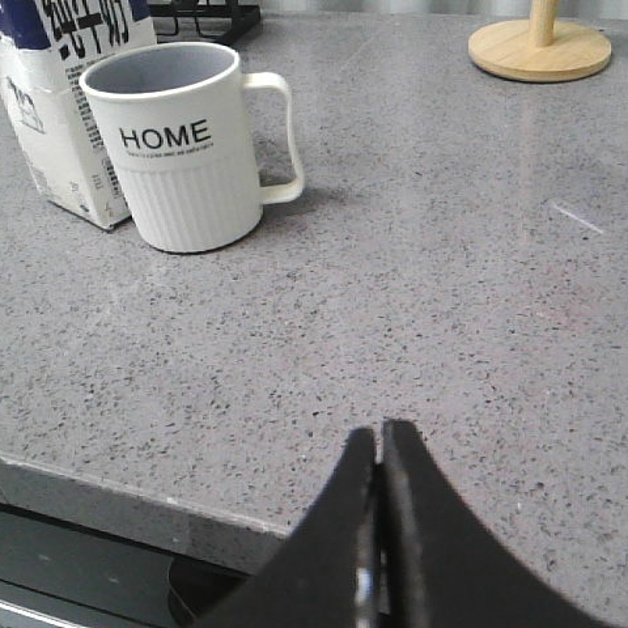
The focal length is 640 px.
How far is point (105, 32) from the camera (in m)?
0.34
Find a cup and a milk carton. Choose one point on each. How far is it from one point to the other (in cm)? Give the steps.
Cup: pixel (178, 144), depth ≈ 31.8 cm
Milk carton: pixel (54, 117), depth ≈ 34.1 cm
Gap across the image ≈ 7.5 cm
Depth gap = 34.1 - 31.8 = 2.3 cm
Straight-line distance = sqrt(gap across the image^2 + depth gap^2) = sqrt(7.5^2 + 2.3^2) = 7.8 cm
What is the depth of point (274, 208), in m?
0.40
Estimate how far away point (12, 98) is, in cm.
36.0
